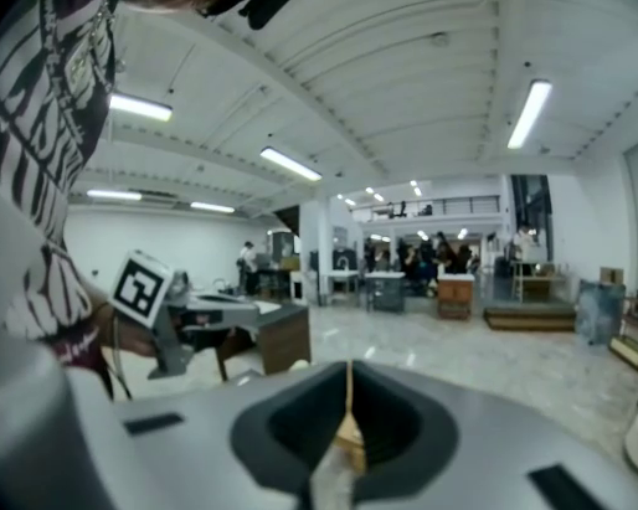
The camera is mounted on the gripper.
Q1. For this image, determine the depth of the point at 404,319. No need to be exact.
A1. about 2.9 m

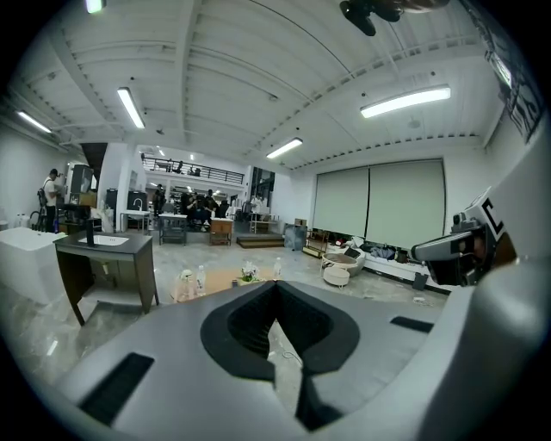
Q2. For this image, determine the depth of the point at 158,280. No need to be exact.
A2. about 1.4 m

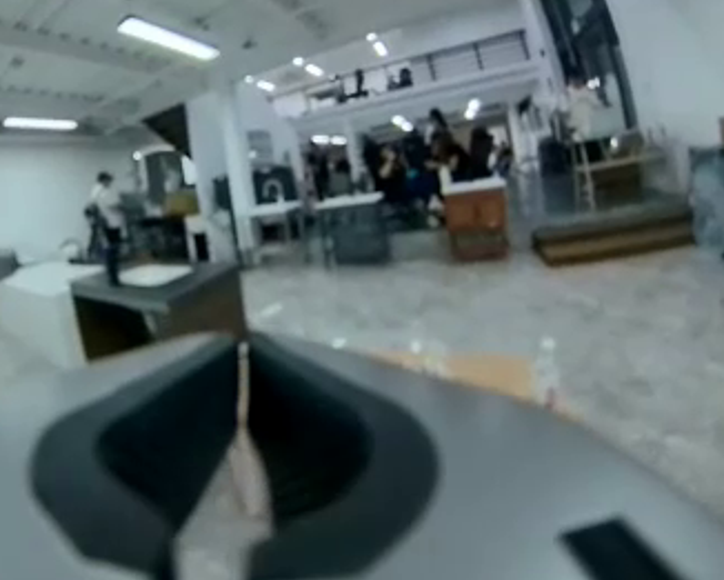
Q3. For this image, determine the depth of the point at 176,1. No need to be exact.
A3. about 1.8 m

